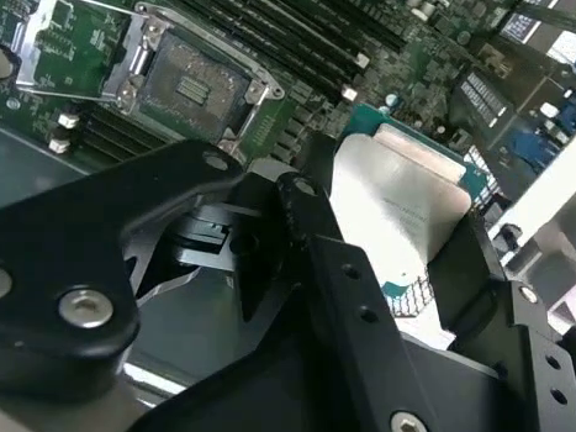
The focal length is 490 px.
Confirm or deny: the motherboard socket is wider than 10 centimetres.
No.
How far does the cpu near (397, 204) sit from the motherboard socket near (194, 88)? Report lengths in centimeters.
23.0 centimetres.
Which is nearer to us in this shot, the motherboard socket or the cpu?
The cpu.
